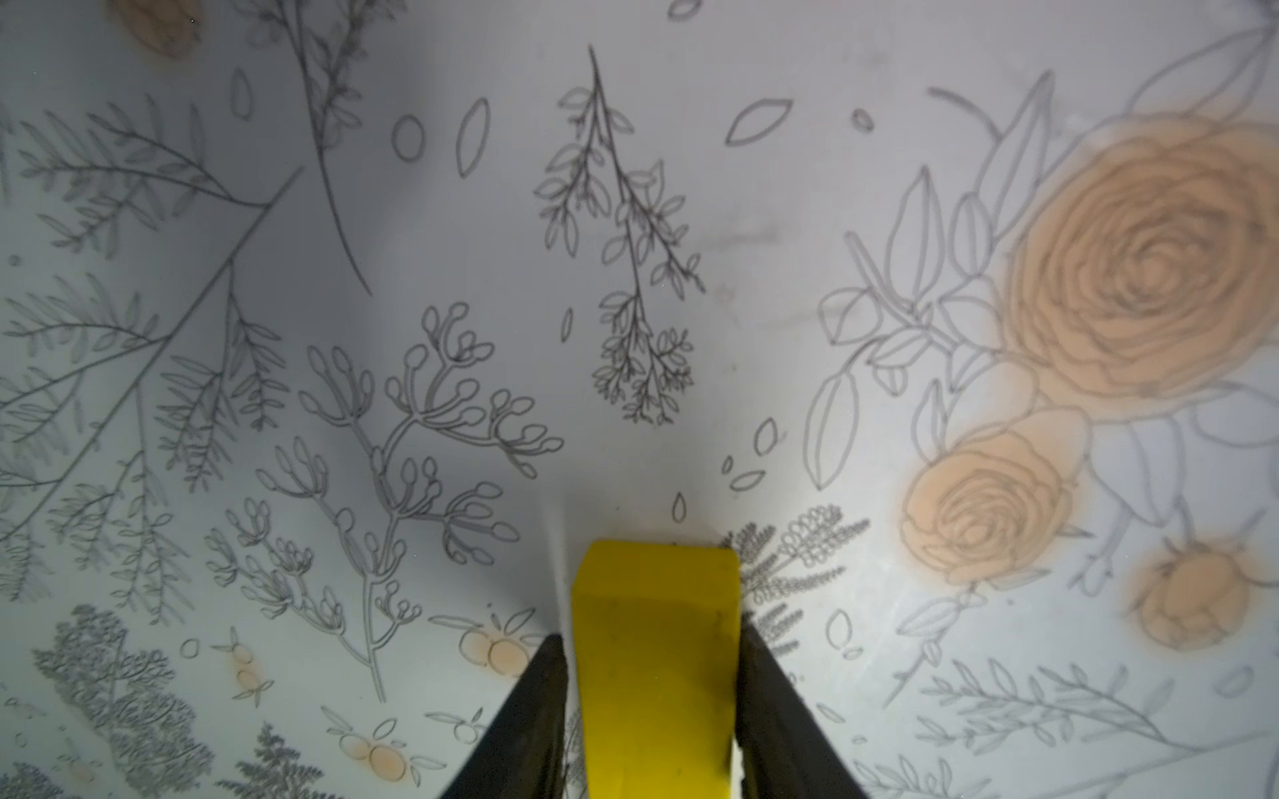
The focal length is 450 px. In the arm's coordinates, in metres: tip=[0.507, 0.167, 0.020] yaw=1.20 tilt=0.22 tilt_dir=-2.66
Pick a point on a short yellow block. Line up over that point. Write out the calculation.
Short yellow block: pixel (655, 594)
Where the gripper would land: (648, 658)
Gap right in the image: about 0.002 m
Gap up in the image: about 0.021 m
Image right, in the arm's axes = (cos(yaw), sin(yaw)) = (cos(1.20), sin(1.20)) = (0.362, 0.932)
Image up, in the arm's axes = (-sin(yaw), cos(yaw)) = (-0.932, 0.362)
Move = gap right * image right + gap up * image up = 0.002 * (0.362, 0.932) + 0.021 * (-0.932, 0.362) = (-0.019, 0.009) m
Goal = tip + move = (0.507, 0.167) + (-0.019, 0.009) = (0.488, 0.176) m
Length of the move = sqrt((-0.019)^2 + 0.009^2) = 0.021 m
Lined up before moving (within 0.02 m)? 0.021 >= 0.02, so no
